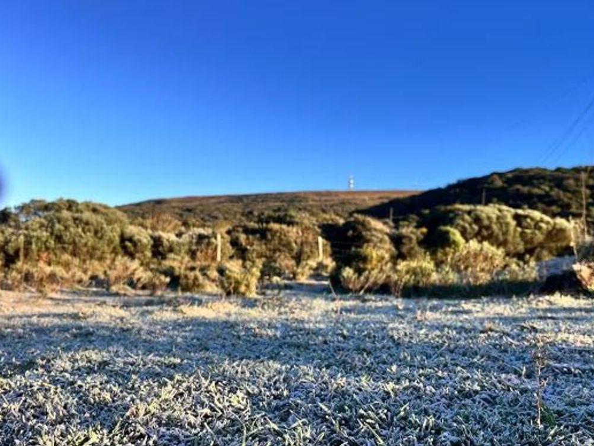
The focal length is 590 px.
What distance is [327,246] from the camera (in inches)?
933

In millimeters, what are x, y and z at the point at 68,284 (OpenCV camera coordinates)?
(-5165, 1393, 13250)

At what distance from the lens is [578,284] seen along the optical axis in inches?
449

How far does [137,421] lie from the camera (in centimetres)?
321

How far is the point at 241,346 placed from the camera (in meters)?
5.45

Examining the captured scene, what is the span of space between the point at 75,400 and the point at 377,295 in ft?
29.4

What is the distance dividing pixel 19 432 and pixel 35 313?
6076 millimetres

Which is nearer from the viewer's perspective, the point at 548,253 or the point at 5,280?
the point at 5,280

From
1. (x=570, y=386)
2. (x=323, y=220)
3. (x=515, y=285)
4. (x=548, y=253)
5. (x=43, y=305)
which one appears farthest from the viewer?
(x=323, y=220)

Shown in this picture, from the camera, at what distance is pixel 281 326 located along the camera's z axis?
647cm

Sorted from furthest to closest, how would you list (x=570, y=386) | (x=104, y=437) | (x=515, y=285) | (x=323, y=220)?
(x=323, y=220) > (x=515, y=285) > (x=570, y=386) > (x=104, y=437)

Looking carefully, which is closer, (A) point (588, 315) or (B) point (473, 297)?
(A) point (588, 315)

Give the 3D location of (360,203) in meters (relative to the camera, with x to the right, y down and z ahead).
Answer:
(5.67, -1.79, 52.78)

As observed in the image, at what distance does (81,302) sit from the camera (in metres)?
11.0

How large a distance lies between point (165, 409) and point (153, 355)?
164 cm

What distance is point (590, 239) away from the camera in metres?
12.9

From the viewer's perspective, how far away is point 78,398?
11.9 feet

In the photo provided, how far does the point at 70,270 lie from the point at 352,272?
7408 mm

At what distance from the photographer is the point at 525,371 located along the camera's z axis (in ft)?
13.6

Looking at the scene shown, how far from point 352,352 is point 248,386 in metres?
1.49

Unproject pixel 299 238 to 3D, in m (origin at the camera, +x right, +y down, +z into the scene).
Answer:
(0.10, 0.66, 25.69)

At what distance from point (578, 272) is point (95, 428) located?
10733 millimetres

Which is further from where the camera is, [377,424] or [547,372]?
[547,372]
